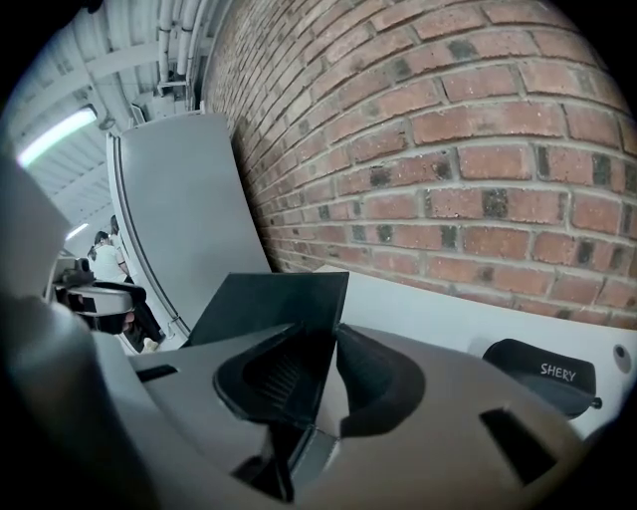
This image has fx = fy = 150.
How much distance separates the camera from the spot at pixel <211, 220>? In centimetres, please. 55.2 centimetres
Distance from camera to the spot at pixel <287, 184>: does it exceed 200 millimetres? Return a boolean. True
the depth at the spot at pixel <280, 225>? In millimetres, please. 641 millimetres
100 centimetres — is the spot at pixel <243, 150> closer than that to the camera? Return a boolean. True
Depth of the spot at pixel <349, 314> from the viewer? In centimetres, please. 27.6 centimetres
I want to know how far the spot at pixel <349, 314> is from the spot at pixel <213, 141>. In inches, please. 32.9 inches
